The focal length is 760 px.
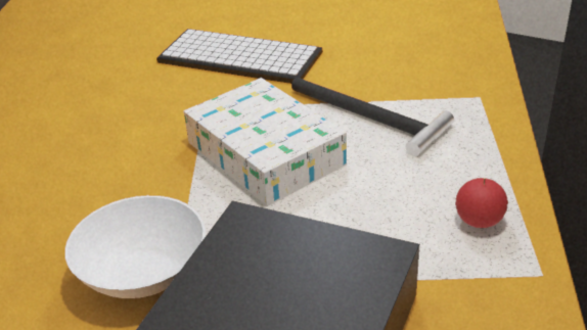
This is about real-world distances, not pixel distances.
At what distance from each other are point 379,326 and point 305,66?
722 millimetres

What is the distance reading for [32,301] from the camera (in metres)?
0.992

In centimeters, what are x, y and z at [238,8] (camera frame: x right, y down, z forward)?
(-12.1, -34.6, 168.6)

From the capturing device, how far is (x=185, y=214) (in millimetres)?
1046

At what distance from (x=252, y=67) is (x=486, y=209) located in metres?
0.588

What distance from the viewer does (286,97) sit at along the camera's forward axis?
1250 mm

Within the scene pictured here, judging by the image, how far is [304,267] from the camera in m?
0.889

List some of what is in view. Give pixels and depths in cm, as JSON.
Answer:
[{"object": "bowl", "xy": [134, 245], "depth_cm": 106.0}, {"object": "keyboard", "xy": [240, 55], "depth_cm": 147.5}, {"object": "box", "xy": [281, 324], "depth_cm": 81.9}]

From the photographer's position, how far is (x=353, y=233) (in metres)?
0.932

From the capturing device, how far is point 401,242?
2.999 ft

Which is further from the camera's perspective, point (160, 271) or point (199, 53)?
point (199, 53)

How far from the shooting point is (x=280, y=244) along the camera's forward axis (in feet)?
3.026

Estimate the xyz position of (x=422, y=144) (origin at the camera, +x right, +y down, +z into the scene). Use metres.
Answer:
(0.205, -0.032, 1.198)

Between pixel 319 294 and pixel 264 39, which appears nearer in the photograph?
pixel 319 294

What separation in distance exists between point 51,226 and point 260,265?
15.26 inches

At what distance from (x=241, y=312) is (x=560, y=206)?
112.1 cm

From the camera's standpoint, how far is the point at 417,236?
105.5cm

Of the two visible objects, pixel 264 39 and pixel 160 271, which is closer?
pixel 160 271
